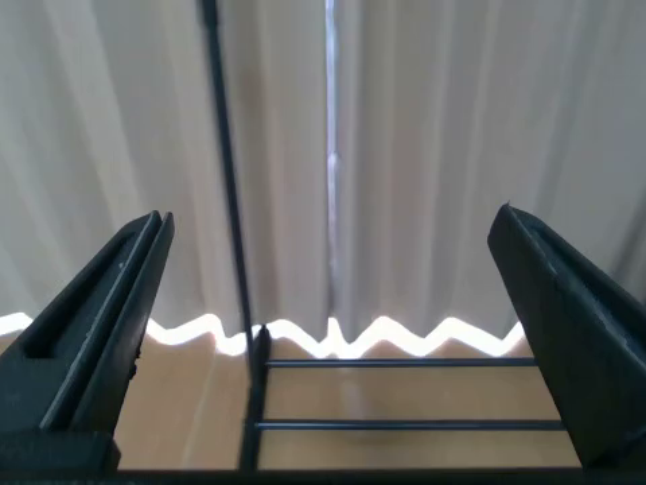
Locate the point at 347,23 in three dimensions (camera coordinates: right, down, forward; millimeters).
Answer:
(39, -353, 712)

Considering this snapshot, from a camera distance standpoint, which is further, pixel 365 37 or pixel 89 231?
pixel 89 231

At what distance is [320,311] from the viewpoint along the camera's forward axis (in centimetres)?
104.7

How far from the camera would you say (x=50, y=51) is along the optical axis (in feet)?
2.58

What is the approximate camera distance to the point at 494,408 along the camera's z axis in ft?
3.13

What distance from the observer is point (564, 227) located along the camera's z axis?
0.97m

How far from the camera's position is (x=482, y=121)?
84.0 cm

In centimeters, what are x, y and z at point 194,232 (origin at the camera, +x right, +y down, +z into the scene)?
(-29.6, -2.4, 99.9)

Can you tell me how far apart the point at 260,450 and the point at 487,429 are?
45.8cm

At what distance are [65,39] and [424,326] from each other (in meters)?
0.96

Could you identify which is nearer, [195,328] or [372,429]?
[372,429]

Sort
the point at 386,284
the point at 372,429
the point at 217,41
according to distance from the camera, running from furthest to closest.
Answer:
the point at 386,284 → the point at 372,429 → the point at 217,41

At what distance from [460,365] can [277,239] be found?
0.52 m

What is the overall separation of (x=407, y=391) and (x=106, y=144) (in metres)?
0.82

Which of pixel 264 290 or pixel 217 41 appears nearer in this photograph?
pixel 217 41

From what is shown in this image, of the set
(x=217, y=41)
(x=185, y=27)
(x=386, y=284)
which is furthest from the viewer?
(x=386, y=284)

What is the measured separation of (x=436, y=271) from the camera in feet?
3.28

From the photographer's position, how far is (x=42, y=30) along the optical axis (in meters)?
0.77

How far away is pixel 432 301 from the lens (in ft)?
3.44

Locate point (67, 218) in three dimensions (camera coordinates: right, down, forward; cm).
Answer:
(-58.0, -5.4, 96.8)

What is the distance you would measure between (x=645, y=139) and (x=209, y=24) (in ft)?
2.63

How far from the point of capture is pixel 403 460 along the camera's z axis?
86.0 cm

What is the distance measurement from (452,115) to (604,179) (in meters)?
0.35
